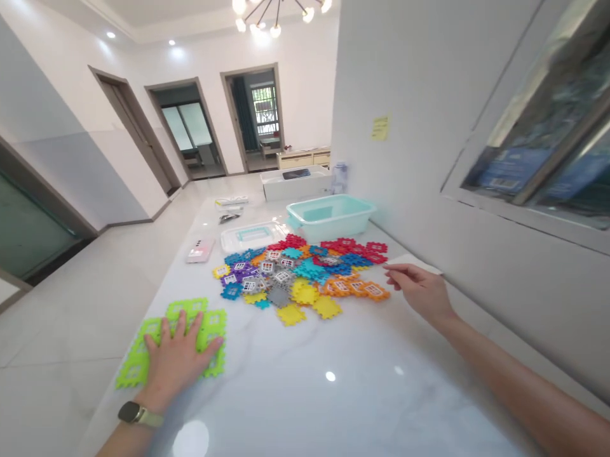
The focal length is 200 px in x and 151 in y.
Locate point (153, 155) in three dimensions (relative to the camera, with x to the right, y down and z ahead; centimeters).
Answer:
(-250.5, -162.4, 276.6)

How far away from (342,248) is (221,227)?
0.464 metres

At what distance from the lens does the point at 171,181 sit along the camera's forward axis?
11.362 ft

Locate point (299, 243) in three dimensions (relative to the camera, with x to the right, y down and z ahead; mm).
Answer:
(-21, 61, 641)

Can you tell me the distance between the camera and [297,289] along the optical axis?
47.4 cm

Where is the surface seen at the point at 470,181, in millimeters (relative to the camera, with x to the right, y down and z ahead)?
(301, -117, 460)

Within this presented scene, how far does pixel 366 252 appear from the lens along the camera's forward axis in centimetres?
61.9

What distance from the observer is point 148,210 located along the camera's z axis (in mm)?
2354

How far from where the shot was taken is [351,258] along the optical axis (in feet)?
1.917

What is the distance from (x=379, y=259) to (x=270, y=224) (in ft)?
1.279

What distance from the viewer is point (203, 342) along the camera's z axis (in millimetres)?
358

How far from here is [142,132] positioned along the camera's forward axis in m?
2.514

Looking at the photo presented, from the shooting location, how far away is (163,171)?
315.4cm

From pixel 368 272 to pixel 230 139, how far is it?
13.532 ft

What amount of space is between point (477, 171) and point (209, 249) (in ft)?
2.284

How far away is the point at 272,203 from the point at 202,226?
37.9 centimetres

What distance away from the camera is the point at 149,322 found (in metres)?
0.384

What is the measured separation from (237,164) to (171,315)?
13.573ft
